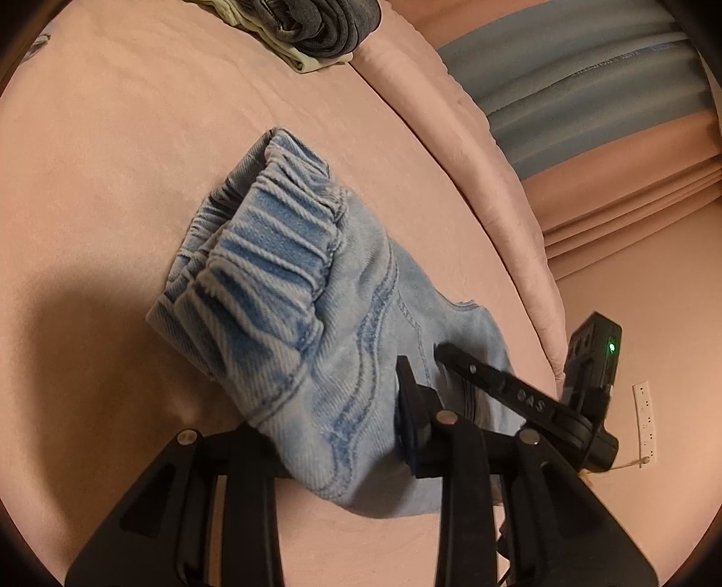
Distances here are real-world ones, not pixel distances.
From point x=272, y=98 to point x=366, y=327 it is 17.3 centimeters.
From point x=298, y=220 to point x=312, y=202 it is 0.9 centimeters.
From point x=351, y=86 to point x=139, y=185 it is 28.7 centimeters.
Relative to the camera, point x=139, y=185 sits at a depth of 8.0 centimeters.
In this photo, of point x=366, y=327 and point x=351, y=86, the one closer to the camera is point x=366, y=327.
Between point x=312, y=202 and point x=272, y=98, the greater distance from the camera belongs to point x=272, y=98.
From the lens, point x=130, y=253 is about 7.5 centimeters away.
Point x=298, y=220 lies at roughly 9.0 centimeters from the camera.
